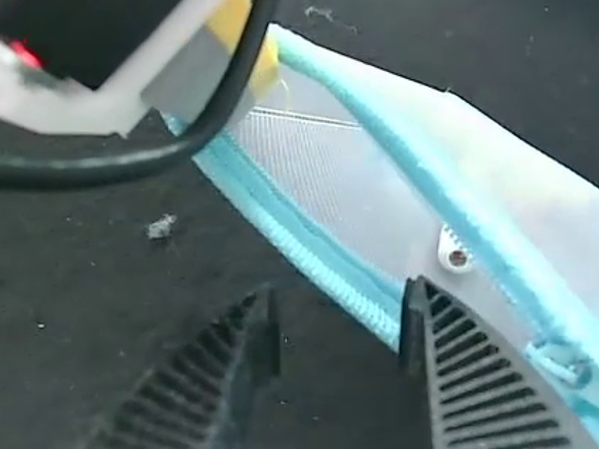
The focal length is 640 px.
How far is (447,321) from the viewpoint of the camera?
0.376 feet

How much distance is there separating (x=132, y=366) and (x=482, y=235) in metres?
0.158

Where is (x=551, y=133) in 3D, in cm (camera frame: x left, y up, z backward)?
(-12.9, 4.6, -31.9)

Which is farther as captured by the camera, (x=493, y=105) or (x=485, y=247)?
(x=493, y=105)

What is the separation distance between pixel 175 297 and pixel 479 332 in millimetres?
172

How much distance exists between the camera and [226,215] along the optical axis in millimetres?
285

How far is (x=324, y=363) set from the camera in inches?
9.67

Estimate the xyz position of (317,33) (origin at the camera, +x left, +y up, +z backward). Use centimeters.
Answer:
(-1.0, 10.9, -36.0)

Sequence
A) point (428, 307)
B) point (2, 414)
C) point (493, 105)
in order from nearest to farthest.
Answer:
point (428, 307) → point (2, 414) → point (493, 105)

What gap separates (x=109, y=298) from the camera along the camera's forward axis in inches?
10.23

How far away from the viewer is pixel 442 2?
0.380 meters

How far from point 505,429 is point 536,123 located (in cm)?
26.5

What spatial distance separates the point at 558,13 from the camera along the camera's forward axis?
37.7 cm

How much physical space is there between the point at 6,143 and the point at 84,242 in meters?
0.073

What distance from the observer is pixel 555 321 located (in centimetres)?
13.4

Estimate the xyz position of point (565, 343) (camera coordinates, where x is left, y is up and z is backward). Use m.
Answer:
(-0.056, -0.025, -0.134)

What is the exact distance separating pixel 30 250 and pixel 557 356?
8.48 inches

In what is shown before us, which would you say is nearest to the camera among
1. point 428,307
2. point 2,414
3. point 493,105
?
point 428,307

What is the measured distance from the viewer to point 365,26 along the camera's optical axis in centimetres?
36.5

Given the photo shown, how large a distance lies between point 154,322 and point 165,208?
5.5 centimetres

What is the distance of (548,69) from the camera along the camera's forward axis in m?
0.347

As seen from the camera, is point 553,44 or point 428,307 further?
point 553,44

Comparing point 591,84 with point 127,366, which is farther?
point 591,84
